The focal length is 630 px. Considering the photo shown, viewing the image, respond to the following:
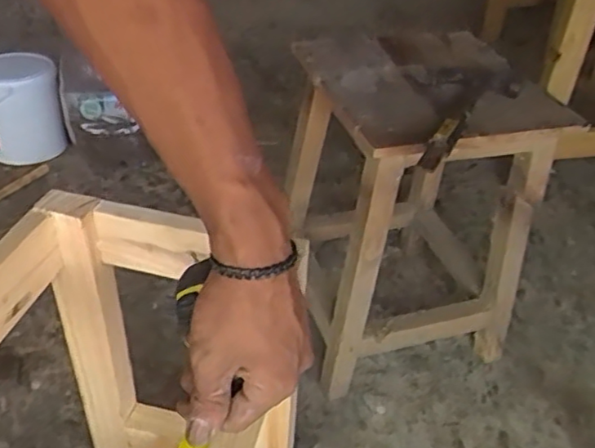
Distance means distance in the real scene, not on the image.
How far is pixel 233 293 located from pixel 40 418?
682 mm

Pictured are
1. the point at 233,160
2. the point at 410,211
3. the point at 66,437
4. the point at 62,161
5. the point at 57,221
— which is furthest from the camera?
the point at 62,161

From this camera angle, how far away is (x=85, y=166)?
1470mm

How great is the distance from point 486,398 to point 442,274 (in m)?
0.267

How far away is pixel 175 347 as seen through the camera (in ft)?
3.512

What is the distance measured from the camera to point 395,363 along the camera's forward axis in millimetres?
1087

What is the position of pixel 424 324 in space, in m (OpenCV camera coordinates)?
(0.195, 0.154, 0.972)

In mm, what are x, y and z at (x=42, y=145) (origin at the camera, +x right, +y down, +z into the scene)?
(-594, -181, 1449)

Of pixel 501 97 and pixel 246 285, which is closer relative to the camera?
pixel 246 285

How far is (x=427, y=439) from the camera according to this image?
0.950 m

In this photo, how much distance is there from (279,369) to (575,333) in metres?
0.972

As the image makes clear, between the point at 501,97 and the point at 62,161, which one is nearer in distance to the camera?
the point at 501,97

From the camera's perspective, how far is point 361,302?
2.918 ft

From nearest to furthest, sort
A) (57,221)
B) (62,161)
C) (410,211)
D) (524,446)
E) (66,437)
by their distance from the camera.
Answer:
(57,221)
(66,437)
(524,446)
(410,211)
(62,161)

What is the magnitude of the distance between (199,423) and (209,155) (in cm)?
16.5

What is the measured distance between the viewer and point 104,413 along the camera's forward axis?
30.42 inches

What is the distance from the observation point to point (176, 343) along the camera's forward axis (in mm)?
1068

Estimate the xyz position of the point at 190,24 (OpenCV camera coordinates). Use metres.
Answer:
(-0.053, -0.098, 0.309)

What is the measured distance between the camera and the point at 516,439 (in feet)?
3.205

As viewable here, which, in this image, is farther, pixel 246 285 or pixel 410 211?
pixel 410 211

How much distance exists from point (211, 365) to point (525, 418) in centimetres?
79.5

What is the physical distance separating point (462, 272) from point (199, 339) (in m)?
0.766

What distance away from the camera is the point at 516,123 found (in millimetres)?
932
